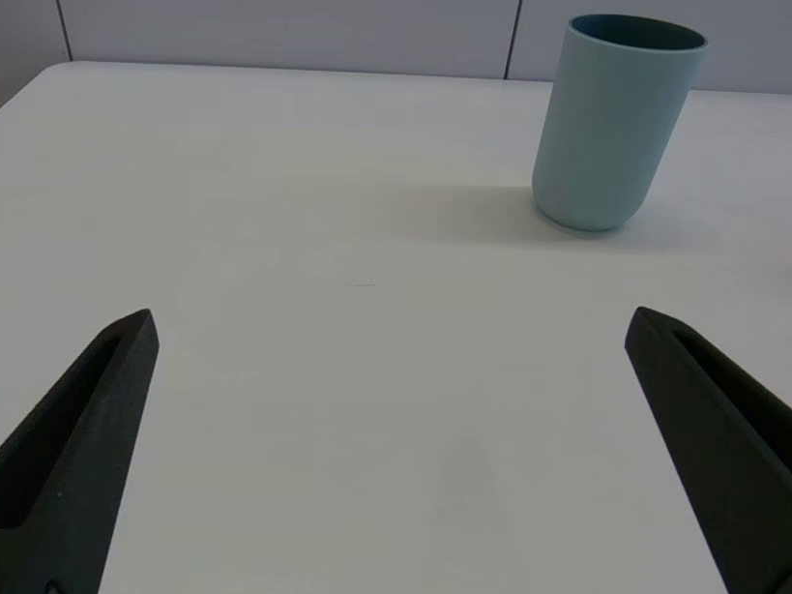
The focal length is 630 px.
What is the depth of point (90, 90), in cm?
51.1
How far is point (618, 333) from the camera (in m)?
0.298
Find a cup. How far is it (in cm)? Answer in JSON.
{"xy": [630, 59], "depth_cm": 29.7}
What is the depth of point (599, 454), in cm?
24.0
